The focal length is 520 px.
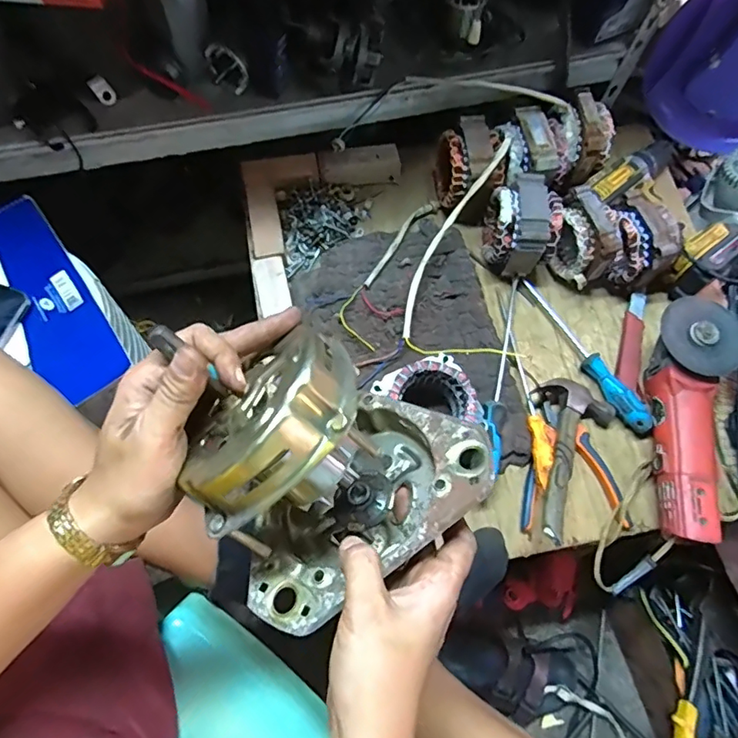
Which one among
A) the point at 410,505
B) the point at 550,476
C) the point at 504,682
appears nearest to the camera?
the point at 410,505

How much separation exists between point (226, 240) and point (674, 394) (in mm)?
880

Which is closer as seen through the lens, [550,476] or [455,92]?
[550,476]

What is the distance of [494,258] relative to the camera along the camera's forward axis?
69.4 centimetres

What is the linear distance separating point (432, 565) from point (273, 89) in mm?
672

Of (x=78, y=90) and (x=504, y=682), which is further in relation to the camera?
(x=504, y=682)

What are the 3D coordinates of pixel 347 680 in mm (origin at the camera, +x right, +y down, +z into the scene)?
(-10, 149, 248)

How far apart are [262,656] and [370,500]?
0.825 feet

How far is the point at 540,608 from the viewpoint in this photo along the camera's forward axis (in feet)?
2.738

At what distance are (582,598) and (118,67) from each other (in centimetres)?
103.1

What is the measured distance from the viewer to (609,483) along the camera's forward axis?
0.614m

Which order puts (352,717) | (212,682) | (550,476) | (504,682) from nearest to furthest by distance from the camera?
(352,717) → (212,682) → (550,476) → (504,682)

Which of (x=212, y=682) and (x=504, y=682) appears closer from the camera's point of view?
(x=212, y=682)

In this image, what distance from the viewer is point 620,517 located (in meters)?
0.601

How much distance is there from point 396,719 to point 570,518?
430mm

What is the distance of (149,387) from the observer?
0.269 meters

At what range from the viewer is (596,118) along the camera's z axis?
69.6cm

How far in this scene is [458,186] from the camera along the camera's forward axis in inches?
27.40

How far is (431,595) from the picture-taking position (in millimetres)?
274

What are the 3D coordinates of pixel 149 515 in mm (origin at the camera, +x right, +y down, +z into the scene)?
(-117, 78, 275)

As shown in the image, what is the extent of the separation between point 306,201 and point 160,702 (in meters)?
0.594

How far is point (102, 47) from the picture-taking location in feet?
2.104

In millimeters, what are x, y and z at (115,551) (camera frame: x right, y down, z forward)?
(-139, 100, 285)
